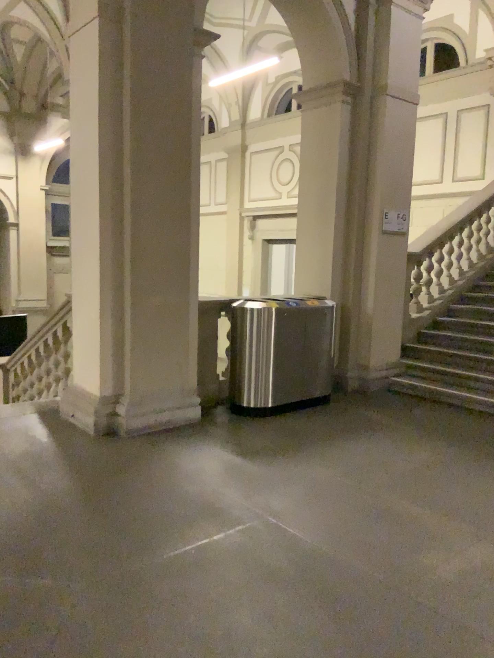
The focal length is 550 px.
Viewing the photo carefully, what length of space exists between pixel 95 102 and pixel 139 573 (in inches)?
130

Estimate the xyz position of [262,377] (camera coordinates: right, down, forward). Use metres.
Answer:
(0.14, 0.49, 4.75)

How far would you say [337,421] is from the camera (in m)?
4.85

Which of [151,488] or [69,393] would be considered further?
[69,393]

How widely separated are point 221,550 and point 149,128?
10.0 ft

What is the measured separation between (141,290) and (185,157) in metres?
1.14

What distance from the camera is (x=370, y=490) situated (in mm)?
3391

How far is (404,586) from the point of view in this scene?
2.40 metres

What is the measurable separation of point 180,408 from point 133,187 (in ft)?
5.94

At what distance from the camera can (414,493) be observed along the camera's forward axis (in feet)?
11.1

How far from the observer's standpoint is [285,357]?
4961 millimetres

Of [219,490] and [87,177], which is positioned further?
[87,177]

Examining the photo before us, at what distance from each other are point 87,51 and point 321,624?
4.07m

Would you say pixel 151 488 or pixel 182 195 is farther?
pixel 182 195

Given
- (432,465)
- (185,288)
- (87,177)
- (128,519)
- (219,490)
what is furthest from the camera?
(185,288)

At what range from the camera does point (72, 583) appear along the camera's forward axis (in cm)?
234

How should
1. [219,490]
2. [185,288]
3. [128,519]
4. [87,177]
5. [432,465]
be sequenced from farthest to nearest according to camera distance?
[185,288], [87,177], [432,465], [219,490], [128,519]

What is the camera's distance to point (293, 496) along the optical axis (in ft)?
10.8

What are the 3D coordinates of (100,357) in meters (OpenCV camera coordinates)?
(-1.13, 0.28, 4.26)

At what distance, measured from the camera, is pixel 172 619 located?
83.9 inches

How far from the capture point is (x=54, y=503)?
3084 millimetres

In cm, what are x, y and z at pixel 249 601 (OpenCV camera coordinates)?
(1, 115, 226)

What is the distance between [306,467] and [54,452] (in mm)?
1778
